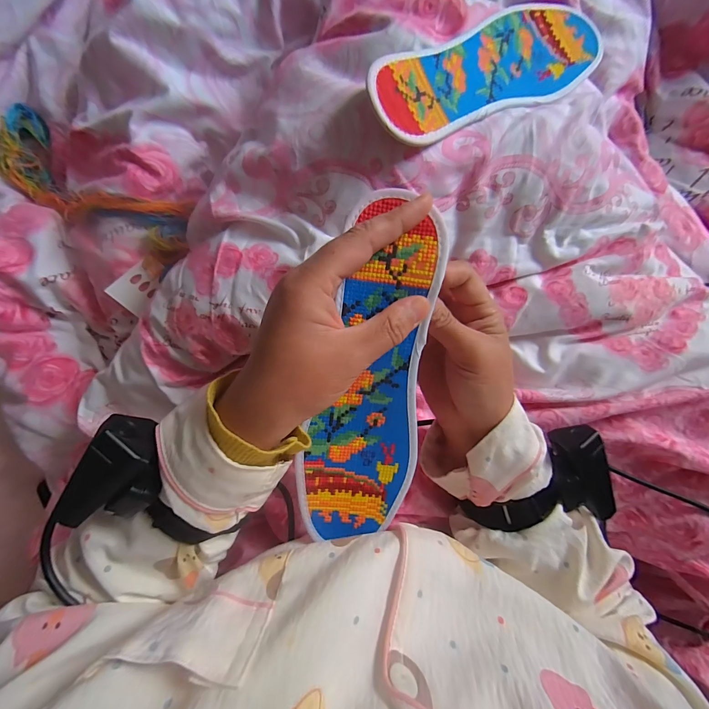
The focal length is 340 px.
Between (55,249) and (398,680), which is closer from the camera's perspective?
(398,680)

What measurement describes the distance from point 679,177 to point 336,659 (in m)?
0.623

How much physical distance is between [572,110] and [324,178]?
0.214m

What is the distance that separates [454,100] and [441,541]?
31.8 cm

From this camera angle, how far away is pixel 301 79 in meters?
0.258

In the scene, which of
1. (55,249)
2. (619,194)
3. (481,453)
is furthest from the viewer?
(55,249)

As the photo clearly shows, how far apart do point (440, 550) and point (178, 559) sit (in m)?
0.172

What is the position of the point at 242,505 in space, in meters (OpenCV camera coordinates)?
(-0.070, 0.094, 0.211)

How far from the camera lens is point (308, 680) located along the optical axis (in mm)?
160

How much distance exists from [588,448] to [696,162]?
43.7cm

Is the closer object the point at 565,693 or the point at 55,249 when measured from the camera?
the point at 565,693

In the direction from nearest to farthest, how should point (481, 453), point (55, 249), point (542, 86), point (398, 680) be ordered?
point (398, 680), point (481, 453), point (542, 86), point (55, 249)

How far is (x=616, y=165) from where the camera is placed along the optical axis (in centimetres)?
31.2

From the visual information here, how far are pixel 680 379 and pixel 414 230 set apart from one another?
0.314 meters

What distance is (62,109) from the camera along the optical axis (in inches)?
15.97

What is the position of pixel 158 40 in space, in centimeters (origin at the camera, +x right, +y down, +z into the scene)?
(-20.5, -32.8, 35.5)

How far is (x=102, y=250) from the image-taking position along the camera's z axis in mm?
380

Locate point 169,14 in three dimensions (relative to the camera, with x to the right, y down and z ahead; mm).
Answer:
(-190, -349, 348)

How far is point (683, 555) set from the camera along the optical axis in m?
0.316

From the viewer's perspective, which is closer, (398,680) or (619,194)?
(398,680)

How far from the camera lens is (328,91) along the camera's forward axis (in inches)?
9.71

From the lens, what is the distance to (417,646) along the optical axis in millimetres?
193

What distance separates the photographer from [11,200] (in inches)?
16.79
